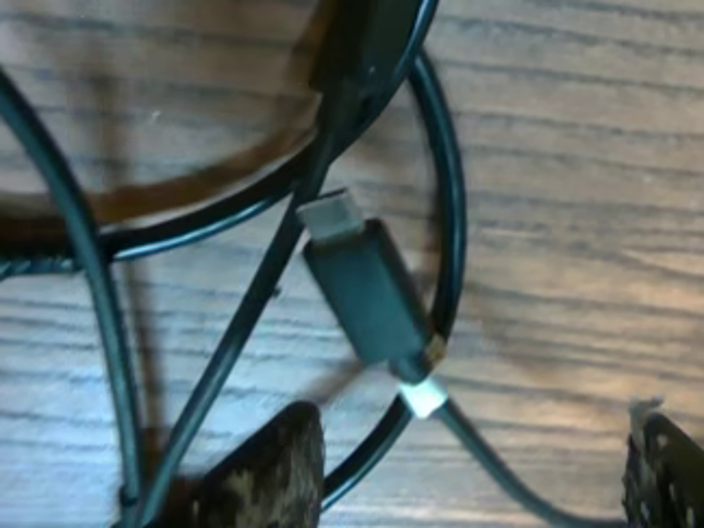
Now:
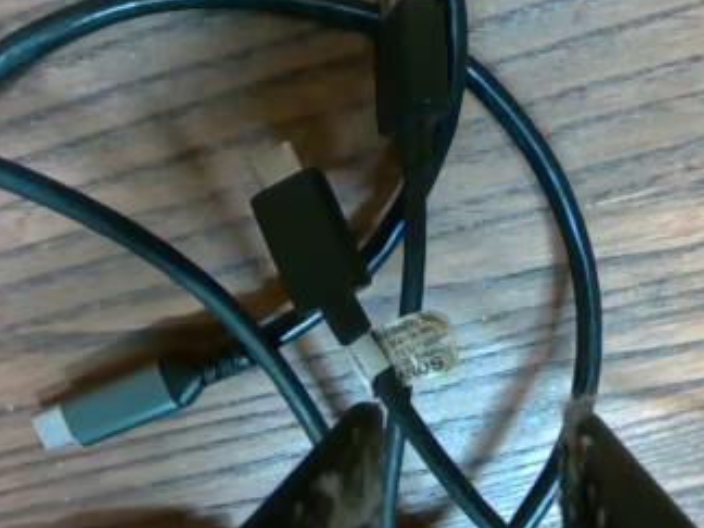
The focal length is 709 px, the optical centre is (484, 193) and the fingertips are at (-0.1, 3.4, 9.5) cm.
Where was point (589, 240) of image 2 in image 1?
[465, 261]
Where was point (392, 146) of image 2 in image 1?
[318, 103]
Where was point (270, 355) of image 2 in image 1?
[100, 268]
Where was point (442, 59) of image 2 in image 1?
[400, 38]
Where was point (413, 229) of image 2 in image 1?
[306, 191]
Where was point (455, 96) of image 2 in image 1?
[396, 78]
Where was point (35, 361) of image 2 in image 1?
out of view
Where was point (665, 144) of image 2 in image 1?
[562, 198]
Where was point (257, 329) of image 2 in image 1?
[96, 236]
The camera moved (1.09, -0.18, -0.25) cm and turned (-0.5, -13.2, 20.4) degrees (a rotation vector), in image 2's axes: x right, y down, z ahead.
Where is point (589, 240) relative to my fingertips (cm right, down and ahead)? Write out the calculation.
Same point in image 1: (465, 261)
Lens distortion: small
With the camera's turn undone = (465, 261) rotated by (0.5, 13.2, -20.4) degrees = (652, 229)
Shift in x = 652 − 589 = 63 px
Pixels from centre = 652 − 484 = 168 px
Depth = (focal length × move right − pixels from centre × move ahead) ÷ shift = (709 × 1.09 − 168 × (-0.25)) ÷ 63 = (772.81 − (-42)) ÷ 63 = 814.81 ÷ 63 = 12.9 cm
Right of the camera = (x − centre x) × depth ÷ focal length = (589 − 484) × 12.9 ÷ 709 = 1.9 cm
Down from the camera = (y − centre y) × depth ÷ focal length = (240 − 193) × 12.9 ÷ 709 = 0.9 cm
Offset = (right, down, depth) − fingertips = (1.9, 0.9, 12.9) − (-0.1, 3.4, 9.5) = (2.0, -2.5, 3.4) cm
Is that point where the fingertips would close? no
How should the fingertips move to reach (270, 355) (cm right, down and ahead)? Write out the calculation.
Same point in image 1: (100, 268)
Lens distortion: small
With the camera's turn undone = (100, 268) rotated by (0.5, 13.2, -20.4) degrees = (331, 347)
Shift in x = 331 − 270 = 61 px
Pixels from centre = 331 − 484 = -153 px
Depth = (focal length × move right − pixels from centre × move ahead) ÷ shift = (709 × 1.09 − (-153) × (-0.25)) ÷ 61 = (772.81 − 38.25) ÷ 61 = 734.56 ÷ 61 = 12.0 cm
Right of the camera = (x − centre x) × depth ÷ focal length = (270 − 484) × 12.0 ÷ 709 = -3.6 cm
Down from the camera = (y − centre y) × depth ÷ focal length = (355 − 193) × 12.0 ÷ 709 = 2.7 cm
Offset = (right, down, depth) − fingertips = (-3.6, 2.7, 12.0) − (-0.1, 3.4, 9.5) = (-3.5, -0.7, 2.5) cm
Is that point where the fingertips would close? no
